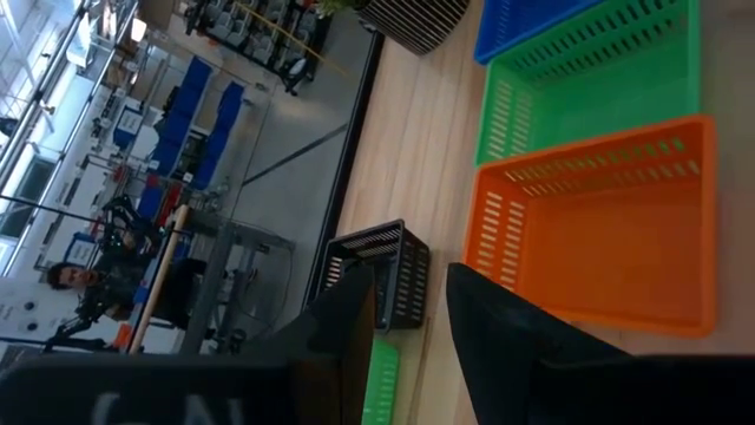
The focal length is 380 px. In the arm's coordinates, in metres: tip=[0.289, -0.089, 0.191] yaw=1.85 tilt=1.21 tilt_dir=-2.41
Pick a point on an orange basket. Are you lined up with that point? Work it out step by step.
Orange basket: pixel (591, 231)
Where the gripper would land if it went straight down: (672, 391)
Offset right in the picture ≈ -0.006 m
Offset up in the picture ≈ 0.112 m
Picture right, in the arm's axes = (cos(yaw), sin(yaw)) = (cos(1.85), sin(1.85)) = (-0.276, 0.961)
Picture up, in the arm's axes = (-sin(yaw), cos(yaw)) = (-0.961, -0.276)
Move = offset right × picture right + offset up × picture up = -0.006 × (-0.276, 0.961) + 0.112 × (-0.961, -0.276) = (-0.106, -0.037) m
Goal = tip + move = (0.289, -0.089) + (-0.106, -0.037) = (0.183, -0.126) m
Distance to move = √((-0.106)² + (-0.037)²) = 0.112 m
Lined up (within 0.02 m)? 0.112 ≥ 0.02, so no
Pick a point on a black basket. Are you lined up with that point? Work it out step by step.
Black basket: pixel (383, 247)
Where the gripper would land if it went straight down: (672, 391)
Offset right in the picture ≈ -0.221 m
Offset up in the picture ≈ 0.197 m
Picture right, in the arm's axes = (cos(yaw), sin(yaw)) = (cos(1.85), sin(1.85)) = (-0.276, 0.961)
Picture up, in the arm's axes = (-sin(yaw), cos(yaw)) = (-0.961, -0.276)
Move = offset right × picture right + offset up × picture up = -0.221 × (-0.276, 0.961) + 0.197 × (-0.961, -0.276) = (-0.128, -0.267) m
Goal = tip + move = (0.289, -0.089) + (-0.128, -0.267) = (0.161, -0.356) m
Distance to move = √((-0.128)² + (-0.267)²) = 0.296 m
Lined up (within 0.02 m)? 0.296 ≥ 0.02, so no
